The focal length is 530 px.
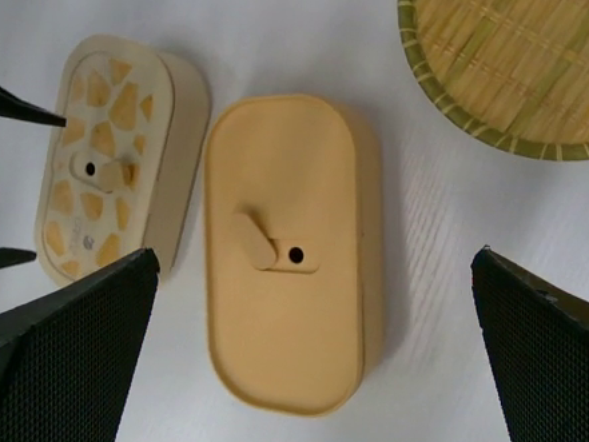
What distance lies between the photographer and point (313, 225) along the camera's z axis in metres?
0.301

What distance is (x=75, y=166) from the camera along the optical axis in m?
0.382

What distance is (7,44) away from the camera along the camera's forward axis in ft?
1.561

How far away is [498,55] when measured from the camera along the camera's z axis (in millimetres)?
275

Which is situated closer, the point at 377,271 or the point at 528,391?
the point at 528,391

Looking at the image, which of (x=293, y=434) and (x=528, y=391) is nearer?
(x=528, y=391)

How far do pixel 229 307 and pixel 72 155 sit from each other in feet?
0.535

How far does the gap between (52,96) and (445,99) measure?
0.342 m

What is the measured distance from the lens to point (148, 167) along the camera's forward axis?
34.9 cm

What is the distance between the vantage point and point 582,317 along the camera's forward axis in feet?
0.308

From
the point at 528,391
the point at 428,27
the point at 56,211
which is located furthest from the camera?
the point at 56,211

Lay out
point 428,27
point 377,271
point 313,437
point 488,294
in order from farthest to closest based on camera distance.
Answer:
point 313,437 > point 377,271 > point 428,27 > point 488,294

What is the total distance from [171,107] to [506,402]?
27.5 cm

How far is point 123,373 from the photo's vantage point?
0.130 m

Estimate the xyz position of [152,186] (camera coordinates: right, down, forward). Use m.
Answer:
(-0.093, -0.023, 0.350)

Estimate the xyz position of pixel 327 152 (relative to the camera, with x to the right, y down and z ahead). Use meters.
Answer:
(0.019, -0.038, 0.291)

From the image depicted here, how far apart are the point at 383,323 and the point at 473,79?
15.7 centimetres

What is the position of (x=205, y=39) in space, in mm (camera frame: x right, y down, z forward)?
(-65, -132, 376)

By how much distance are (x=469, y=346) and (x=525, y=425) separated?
21.0 centimetres

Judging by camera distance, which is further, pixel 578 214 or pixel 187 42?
pixel 187 42

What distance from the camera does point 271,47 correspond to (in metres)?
0.352

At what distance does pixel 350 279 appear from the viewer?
0.293 m

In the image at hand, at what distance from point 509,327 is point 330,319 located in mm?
187
